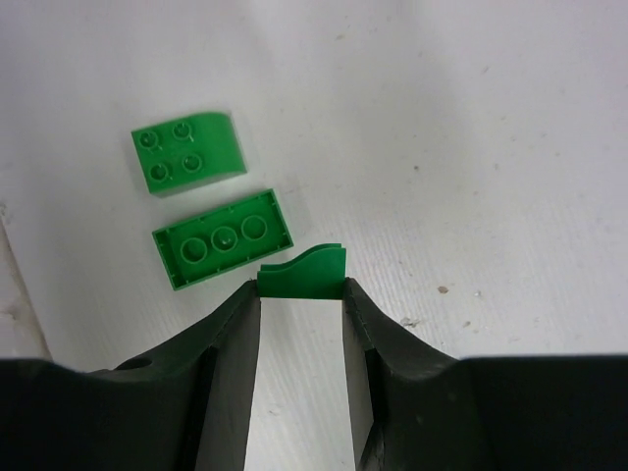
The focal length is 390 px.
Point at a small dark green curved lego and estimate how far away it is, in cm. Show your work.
Position in the image: (303, 272)
Edges: (258, 271), (344, 271)
Apparent span = 344 - 258 = 86 px
Real span ≈ 3.0 cm
Distance = focal length * real span / apparent span = 390 * 3.0 / 86 = 13.6 cm
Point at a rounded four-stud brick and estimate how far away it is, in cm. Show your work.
Position in the image: (187, 151)
Edges: (142, 165), (237, 138)
Apparent span = sqrt((237 - 142)^2 + (165 - 138)^2) = 99 px
Real span ≈ 4.9 cm
Distance = focal length * real span / apparent span = 390 * 4.9 / 99 = 19.3 cm
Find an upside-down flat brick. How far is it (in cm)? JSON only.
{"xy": [223, 239], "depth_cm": 19.6}
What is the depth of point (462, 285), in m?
0.220
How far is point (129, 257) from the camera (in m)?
0.200
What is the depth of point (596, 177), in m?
0.231
